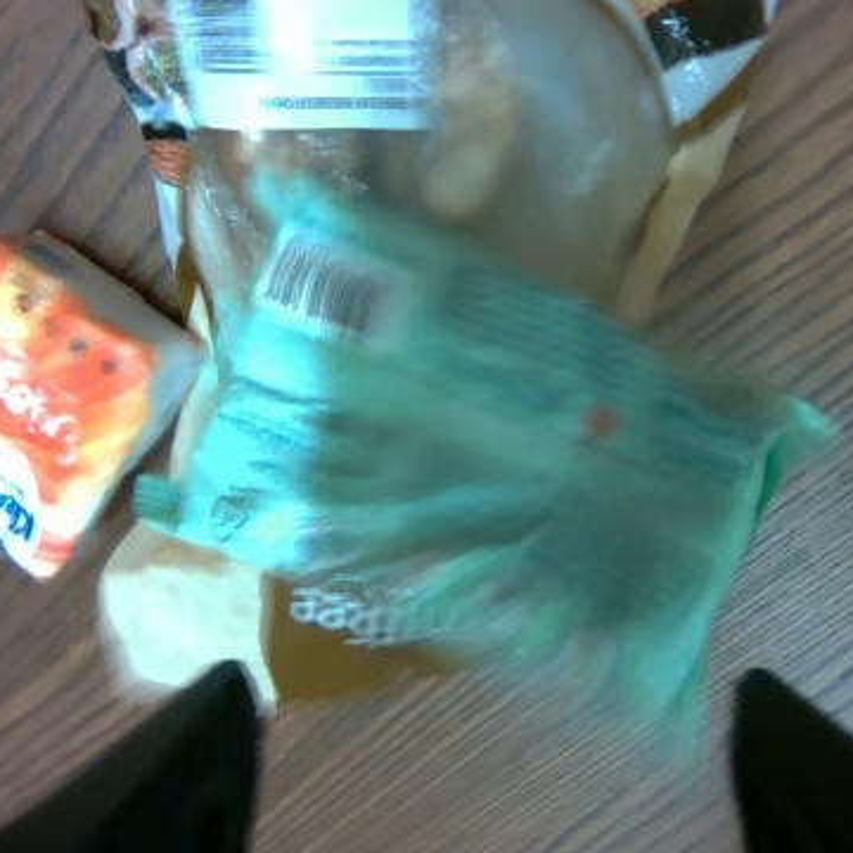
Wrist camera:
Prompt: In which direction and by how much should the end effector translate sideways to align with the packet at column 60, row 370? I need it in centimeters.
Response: left by 11.0

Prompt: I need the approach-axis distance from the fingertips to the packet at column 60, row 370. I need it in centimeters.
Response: 9.9

